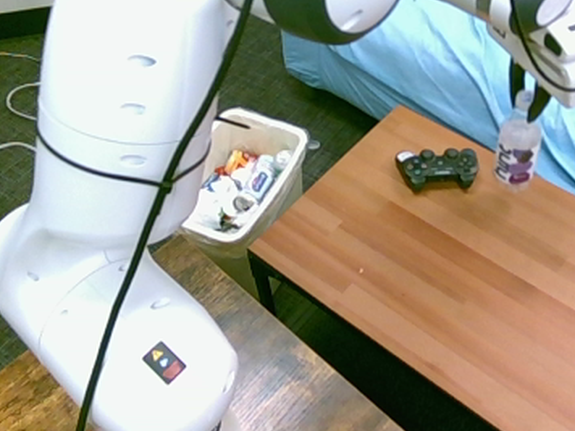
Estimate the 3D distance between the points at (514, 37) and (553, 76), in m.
0.088
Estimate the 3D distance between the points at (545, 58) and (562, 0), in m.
0.142
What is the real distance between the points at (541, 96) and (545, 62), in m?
0.077
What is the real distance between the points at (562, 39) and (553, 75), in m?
0.071
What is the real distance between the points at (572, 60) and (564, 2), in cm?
10.0
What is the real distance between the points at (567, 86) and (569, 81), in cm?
1.0
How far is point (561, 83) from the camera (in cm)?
81.9
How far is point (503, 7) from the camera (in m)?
0.687
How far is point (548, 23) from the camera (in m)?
0.710
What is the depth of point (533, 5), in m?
0.676
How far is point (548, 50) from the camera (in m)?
0.801
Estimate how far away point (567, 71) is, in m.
0.786
